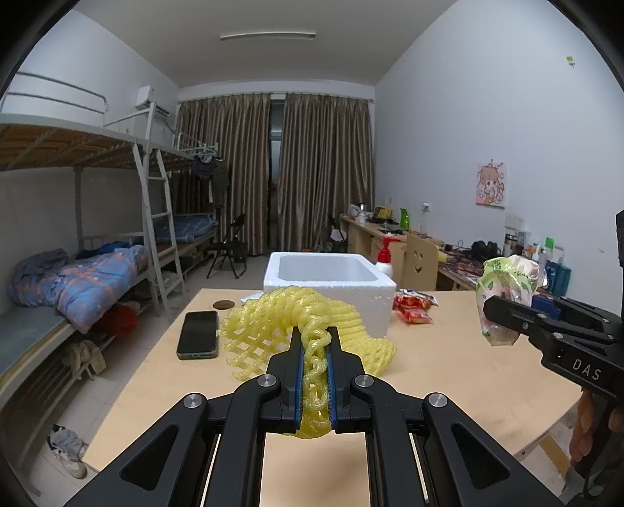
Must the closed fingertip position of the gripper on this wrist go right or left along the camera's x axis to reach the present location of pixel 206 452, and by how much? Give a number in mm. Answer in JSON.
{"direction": "left", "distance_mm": 33}

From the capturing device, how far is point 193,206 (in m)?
3.484

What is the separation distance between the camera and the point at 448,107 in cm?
148.0

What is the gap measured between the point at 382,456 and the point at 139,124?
372.0cm

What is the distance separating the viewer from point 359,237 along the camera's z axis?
2.601 meters

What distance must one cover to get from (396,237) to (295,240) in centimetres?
216.2

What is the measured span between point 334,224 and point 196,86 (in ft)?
11.433

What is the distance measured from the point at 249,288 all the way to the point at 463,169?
2.367m

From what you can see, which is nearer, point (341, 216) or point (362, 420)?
point (362, 420)

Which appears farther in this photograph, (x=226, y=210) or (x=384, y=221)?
(x=226, y=210)

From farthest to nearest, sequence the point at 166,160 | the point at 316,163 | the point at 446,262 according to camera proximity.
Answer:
the point at 316,163 > the point at 166,160 > the point at 446,262

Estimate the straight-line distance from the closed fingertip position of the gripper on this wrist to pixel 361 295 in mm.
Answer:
180

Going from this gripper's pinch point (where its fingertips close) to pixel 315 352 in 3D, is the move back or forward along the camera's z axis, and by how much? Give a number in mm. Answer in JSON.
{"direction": "back", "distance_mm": 28}

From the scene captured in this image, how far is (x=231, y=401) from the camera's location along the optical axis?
6.7 centimetres

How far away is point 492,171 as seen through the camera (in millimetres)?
1164

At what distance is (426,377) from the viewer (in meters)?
0.347

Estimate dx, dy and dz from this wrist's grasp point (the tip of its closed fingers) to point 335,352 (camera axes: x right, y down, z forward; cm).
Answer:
(0.9, -0.1, -3.5)

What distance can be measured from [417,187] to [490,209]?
1.107 metres

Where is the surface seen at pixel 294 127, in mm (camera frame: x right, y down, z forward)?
(-297, -2237, 3259)

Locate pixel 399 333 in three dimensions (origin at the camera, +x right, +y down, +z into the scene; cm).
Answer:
(18.5, 13.4, 48.7)

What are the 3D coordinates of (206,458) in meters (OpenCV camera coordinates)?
(-0.034, 0.058, 0.052)

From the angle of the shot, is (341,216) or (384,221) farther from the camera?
(341,216)

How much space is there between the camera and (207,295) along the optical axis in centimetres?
61.7

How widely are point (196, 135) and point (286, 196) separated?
1.900 metres

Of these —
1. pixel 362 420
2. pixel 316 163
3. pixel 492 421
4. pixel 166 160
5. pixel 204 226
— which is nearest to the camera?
pixel 362 420

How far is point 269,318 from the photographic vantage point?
11.0 centimetres

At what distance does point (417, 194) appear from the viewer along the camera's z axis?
225.9cm
